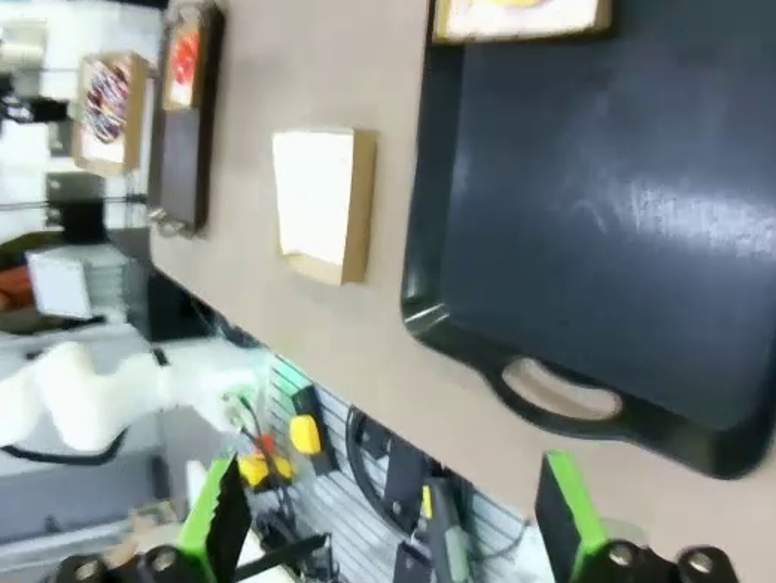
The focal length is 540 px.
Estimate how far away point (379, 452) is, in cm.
75.5
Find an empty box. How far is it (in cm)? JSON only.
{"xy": [322, 202], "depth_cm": 51.6}
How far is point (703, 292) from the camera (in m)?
0.264
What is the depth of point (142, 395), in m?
0.907
